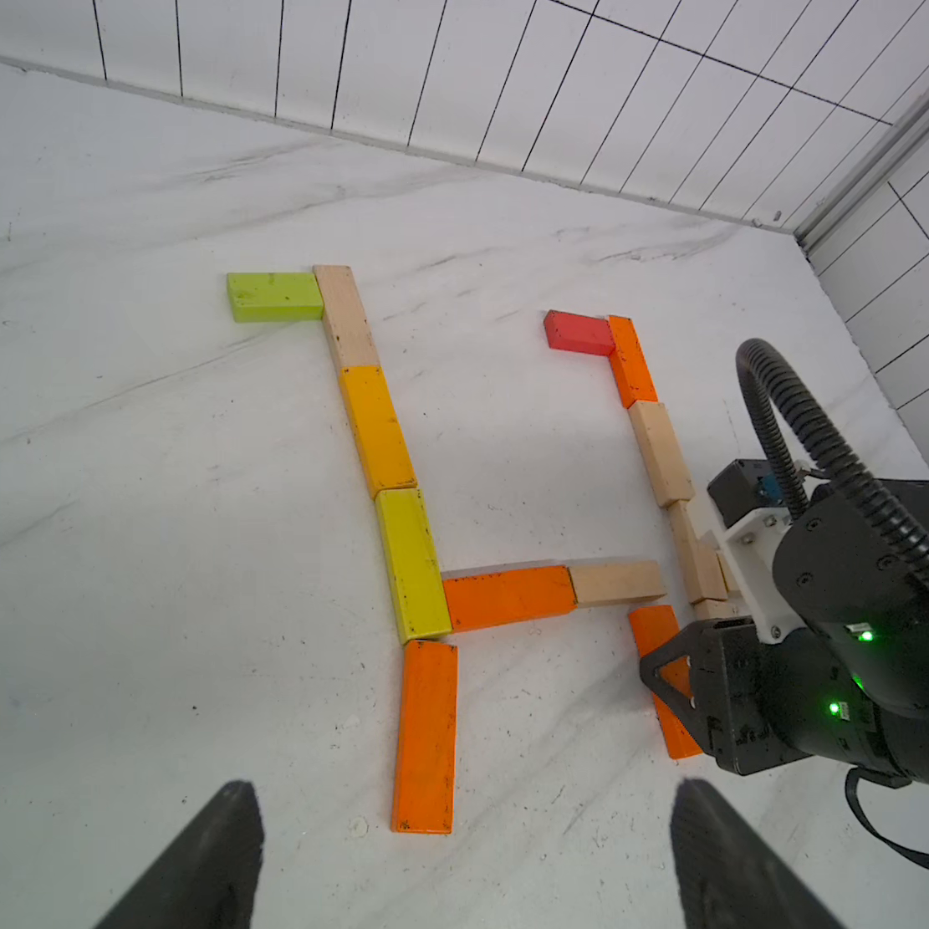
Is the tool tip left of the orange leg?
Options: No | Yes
No
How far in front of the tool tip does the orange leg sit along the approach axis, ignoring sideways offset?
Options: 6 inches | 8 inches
6 inches
